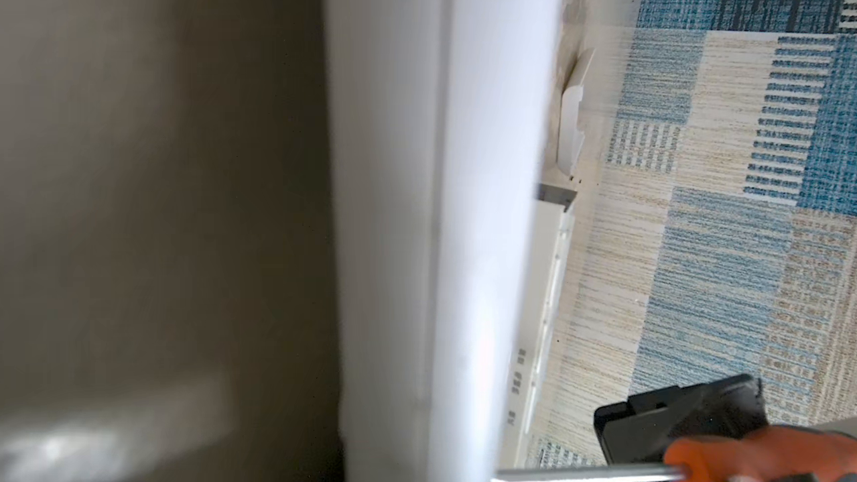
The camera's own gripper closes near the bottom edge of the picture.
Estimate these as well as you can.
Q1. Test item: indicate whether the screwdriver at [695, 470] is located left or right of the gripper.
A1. Right.

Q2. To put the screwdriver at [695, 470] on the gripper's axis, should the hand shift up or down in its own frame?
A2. Down.

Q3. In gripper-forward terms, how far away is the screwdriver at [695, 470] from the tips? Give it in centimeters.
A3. 4.1 cm.

